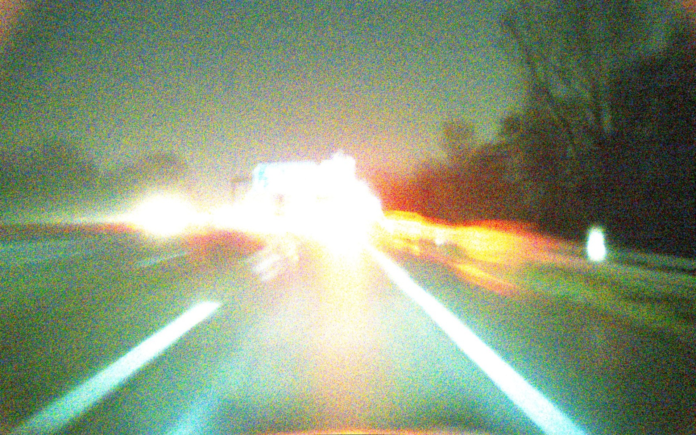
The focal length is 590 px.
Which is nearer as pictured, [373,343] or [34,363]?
[34,363]

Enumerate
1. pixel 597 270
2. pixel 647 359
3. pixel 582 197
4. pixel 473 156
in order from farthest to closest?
1. pixel 582 197
2. pixel 473 156
3. pixel 597 270
4. pixel 647 359

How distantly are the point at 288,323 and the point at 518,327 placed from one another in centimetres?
322

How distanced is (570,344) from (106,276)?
10865 millimetres

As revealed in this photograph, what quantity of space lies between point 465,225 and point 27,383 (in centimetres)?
3474

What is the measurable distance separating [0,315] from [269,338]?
4486 millimetres

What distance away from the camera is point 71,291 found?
11.4m

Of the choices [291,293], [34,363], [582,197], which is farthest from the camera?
[582,197]

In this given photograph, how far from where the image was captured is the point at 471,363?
20.1ft

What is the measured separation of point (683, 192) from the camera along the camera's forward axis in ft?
140

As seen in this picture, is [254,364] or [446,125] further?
[446,125]

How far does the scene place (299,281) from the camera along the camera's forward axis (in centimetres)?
1368

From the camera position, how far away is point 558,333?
26.2ft

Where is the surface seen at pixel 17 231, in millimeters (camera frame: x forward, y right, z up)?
(26536, -15233, -740)

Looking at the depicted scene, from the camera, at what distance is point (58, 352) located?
648 cm

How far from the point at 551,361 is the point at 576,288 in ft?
19.1

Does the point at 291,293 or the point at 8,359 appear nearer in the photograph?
the point at 8,359

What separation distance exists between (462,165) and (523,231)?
18930 mm

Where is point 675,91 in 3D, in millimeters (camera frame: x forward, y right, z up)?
(40457, 22231, 8092)

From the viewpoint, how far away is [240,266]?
17.0 m

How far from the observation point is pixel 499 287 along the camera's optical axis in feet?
41.4

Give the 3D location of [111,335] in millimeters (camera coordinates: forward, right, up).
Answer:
(7410, -3063, -1463)

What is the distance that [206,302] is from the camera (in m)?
9.86
